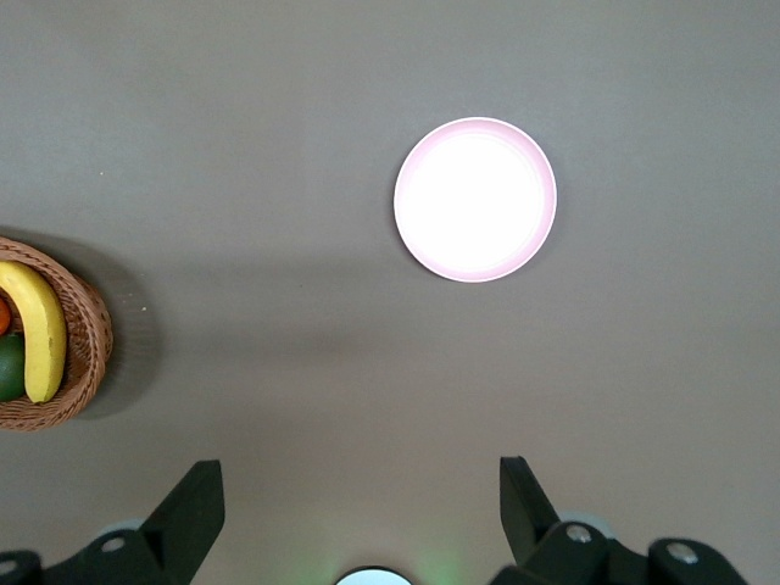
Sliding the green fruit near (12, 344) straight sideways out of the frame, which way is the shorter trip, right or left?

left

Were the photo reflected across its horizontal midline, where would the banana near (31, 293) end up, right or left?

left

